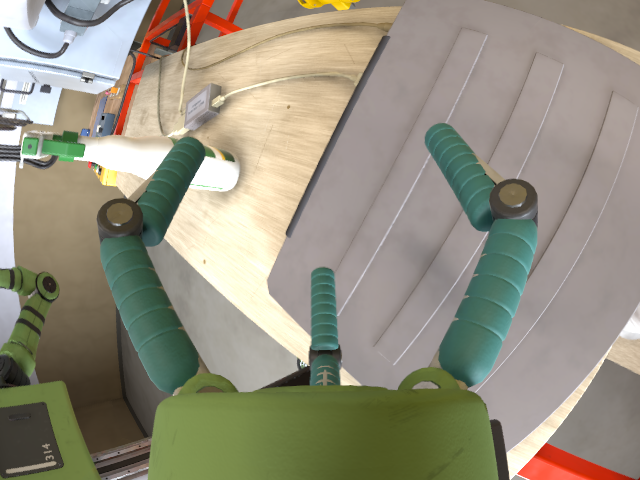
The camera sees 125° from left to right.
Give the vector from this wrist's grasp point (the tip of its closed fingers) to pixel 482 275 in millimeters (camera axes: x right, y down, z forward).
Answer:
(39, 28, -68)

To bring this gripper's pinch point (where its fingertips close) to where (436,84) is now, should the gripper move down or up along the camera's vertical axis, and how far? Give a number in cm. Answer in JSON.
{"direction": "up", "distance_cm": 9.1}

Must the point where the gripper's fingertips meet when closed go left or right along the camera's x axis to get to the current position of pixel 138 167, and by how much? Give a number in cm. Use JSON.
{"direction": "left", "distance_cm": 19.7}

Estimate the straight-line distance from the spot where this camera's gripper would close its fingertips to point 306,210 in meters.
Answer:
0.122

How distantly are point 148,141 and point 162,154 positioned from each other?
0.026 metres

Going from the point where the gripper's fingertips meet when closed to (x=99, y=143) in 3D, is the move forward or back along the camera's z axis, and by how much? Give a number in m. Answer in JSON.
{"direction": "forward", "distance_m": 0.113}

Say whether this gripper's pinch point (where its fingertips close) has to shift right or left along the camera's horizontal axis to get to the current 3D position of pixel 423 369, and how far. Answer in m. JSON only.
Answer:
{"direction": "right", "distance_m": 0.023}

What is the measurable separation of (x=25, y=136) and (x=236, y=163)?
0.842 ft

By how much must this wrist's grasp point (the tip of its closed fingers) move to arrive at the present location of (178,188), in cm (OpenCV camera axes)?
(-4.5, 0.4, -4.2)

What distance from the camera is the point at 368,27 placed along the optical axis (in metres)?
0.252

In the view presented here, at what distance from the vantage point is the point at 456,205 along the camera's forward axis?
6.93 inches

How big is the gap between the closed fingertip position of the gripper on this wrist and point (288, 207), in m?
0.191

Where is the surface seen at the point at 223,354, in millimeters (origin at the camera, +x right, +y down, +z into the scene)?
(-727, 862, 2007)

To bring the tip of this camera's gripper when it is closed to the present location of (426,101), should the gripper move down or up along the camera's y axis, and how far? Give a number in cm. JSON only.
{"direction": "up", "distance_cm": 7.9}

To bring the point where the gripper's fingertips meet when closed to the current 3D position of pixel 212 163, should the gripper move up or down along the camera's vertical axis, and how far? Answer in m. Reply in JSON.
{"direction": "up", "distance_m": 0.071}

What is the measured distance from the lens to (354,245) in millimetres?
221

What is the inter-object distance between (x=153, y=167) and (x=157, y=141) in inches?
1.23

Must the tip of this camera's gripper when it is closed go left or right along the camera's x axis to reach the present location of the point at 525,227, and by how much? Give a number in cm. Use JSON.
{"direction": "right", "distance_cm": 5.2}

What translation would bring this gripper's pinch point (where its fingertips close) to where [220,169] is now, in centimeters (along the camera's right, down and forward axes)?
(-12.1, -6.6, 20.9)

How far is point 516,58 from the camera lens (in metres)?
0.142
